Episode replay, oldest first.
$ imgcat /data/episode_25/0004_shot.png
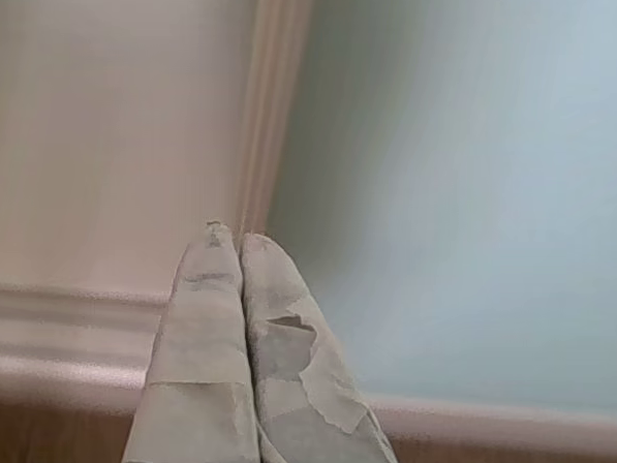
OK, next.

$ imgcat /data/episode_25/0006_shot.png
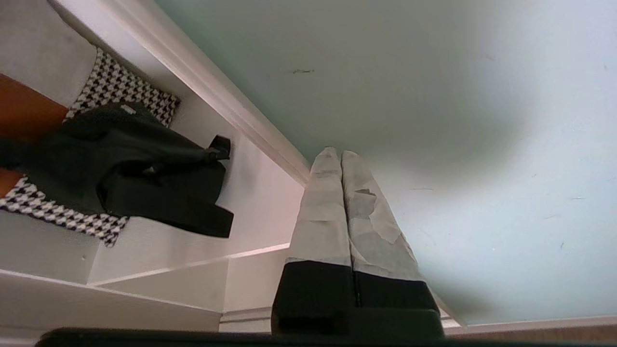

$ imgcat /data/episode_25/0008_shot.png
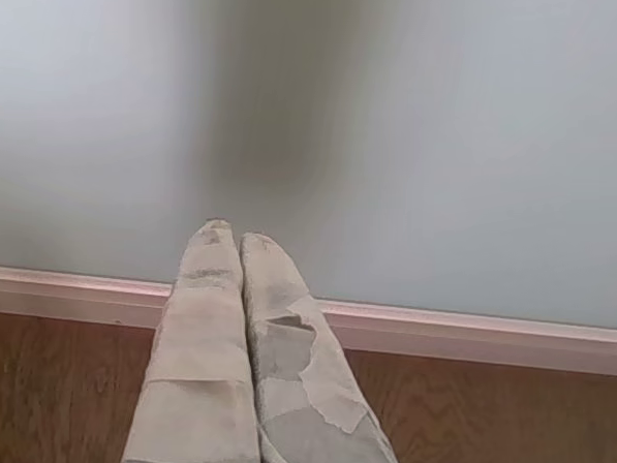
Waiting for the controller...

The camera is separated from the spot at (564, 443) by 78.2 cm.
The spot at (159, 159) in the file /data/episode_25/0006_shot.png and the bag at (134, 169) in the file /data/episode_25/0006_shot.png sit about 3.9 cm from each other.
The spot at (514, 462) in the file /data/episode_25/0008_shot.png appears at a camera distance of 75.5 cm.
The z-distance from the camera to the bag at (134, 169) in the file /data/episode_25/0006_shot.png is 45.9 cm.
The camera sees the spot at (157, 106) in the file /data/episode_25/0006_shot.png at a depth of 72.7 cm.
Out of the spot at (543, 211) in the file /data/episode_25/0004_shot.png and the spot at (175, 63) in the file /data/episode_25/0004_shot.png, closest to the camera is the spot at (543, 211) in the file /data/episode_25/0004_shot.png.
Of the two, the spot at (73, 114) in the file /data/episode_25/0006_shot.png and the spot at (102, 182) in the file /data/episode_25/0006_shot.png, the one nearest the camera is the spot at (102, 182) in the file /data/episode_25/0006_shot.png.
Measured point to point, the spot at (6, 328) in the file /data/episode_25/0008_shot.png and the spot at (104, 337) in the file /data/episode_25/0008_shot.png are 11.0 cm apart.
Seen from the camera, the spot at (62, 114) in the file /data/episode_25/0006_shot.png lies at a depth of 58.4 cm.
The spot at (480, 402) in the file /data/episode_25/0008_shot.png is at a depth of 77.9 cm.
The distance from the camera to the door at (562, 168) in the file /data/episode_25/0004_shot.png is 36.6 cm.
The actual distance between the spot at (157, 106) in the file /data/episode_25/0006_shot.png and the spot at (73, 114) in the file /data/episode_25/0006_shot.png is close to 17.1 cm.
